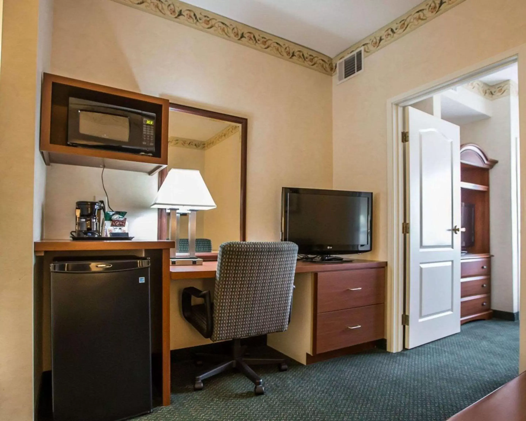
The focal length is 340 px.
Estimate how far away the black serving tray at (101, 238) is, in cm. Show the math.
Edge pixels: (70, 238), (133, 238)
Real span ≈ 33.6 cm
Span in pixels = 133 − 70 = 63 px
Depth = focal length × real span / span in pixels = 340 × 33.6 / 63 = 181.3 cm
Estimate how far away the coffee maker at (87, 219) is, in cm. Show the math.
Edge pixels: (87, 201), (87, 237)
Real span ≈ 20.9 cm
Span in pixels = 237 − 201 = 36 px
Depth = focal length × real span / span in pixels = 340 × 20.9 / 36 = 197.4 cm
